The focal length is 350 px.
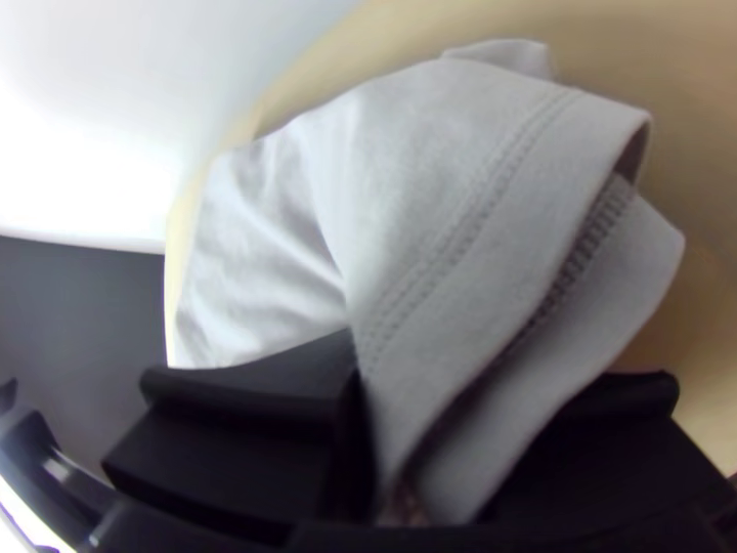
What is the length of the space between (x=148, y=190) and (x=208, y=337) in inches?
20.33

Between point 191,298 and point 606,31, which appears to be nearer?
point 606,31

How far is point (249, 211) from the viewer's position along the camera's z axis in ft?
0.575

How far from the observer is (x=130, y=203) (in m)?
0.614

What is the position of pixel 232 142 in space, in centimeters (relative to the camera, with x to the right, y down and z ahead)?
(-13.8, -12.8, 31.4)

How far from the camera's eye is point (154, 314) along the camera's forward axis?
4.981ft

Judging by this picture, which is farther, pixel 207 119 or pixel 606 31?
pixel 207 119

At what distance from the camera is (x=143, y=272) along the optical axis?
1504 millimetres

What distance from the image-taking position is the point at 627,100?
0.069 metres

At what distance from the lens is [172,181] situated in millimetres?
529

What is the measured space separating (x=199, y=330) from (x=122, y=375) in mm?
1644

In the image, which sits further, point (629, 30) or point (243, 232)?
point (243, 232)

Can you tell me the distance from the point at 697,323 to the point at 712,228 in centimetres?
2.4

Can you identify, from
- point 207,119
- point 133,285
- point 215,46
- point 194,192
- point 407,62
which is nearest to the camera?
point 407,62

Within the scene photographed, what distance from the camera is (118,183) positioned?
50.1cm

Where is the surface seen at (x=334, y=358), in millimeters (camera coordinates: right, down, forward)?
(-7, 17, 69)

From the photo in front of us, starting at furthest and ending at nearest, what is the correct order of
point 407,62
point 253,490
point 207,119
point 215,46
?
point 207,119 > point 215,46 > point 407,62 > point 253,490

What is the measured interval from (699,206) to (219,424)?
0.109 m

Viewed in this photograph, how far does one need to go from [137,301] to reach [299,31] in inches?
66.26

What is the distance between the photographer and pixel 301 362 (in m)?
0.065

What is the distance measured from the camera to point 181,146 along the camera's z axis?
407mm

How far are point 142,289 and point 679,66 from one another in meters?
1.885

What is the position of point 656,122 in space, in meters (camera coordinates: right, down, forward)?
(0.076, -0.039, 0.063)
